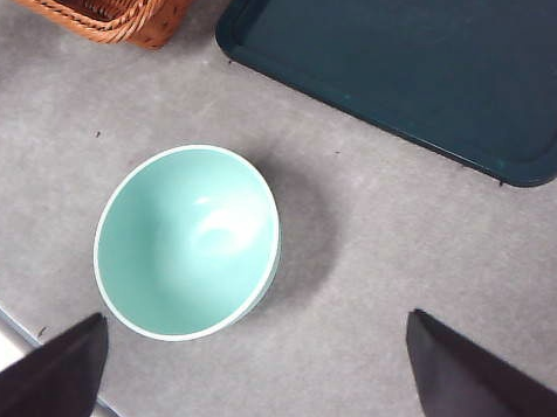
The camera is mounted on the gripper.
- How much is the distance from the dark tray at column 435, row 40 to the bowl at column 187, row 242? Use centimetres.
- 21.9 centimetres
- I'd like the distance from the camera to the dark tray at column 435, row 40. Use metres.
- 0.363 metres
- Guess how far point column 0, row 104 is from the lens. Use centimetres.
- 46.2 centimetres
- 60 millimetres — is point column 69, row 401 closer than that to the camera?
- no
